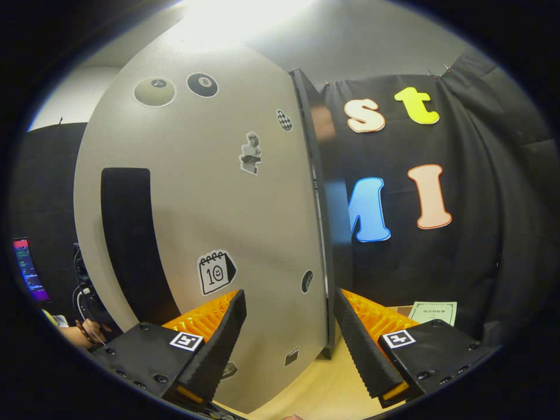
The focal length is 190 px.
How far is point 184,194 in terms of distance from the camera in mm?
145

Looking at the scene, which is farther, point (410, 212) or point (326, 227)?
point (410, 212)

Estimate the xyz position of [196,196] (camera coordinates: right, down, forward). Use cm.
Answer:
(-7.5, -1.4, 15.5)

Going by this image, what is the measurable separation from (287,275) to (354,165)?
2.197 feet

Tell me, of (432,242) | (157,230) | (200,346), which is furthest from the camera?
(432,242)

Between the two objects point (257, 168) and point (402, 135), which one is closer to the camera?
point (257, 168)

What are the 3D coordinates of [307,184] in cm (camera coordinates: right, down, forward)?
(4.9, -5.3, 32.8)

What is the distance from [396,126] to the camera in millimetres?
639

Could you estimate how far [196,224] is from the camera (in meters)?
0.152

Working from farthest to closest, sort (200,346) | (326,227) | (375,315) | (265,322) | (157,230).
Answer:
(326,227), (265,322), (157,230), (375,315), (200,346)

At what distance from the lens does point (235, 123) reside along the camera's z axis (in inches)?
7.80

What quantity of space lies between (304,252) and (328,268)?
0.100 m

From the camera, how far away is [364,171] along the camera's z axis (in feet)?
2.362

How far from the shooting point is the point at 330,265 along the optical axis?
1.150 feet

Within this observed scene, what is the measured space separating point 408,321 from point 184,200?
192 millimetres

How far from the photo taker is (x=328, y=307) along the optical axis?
35.5 cm

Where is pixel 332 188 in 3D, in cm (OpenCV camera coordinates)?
(11.6, -5.4, 40.1)

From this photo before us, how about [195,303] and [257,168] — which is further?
[257,168]

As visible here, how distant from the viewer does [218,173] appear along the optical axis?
17.7cm

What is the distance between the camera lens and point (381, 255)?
663 mm

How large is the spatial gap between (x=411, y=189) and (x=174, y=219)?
0.778 metres

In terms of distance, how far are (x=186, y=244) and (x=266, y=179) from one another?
13.8cm

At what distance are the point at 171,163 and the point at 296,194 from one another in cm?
19.7
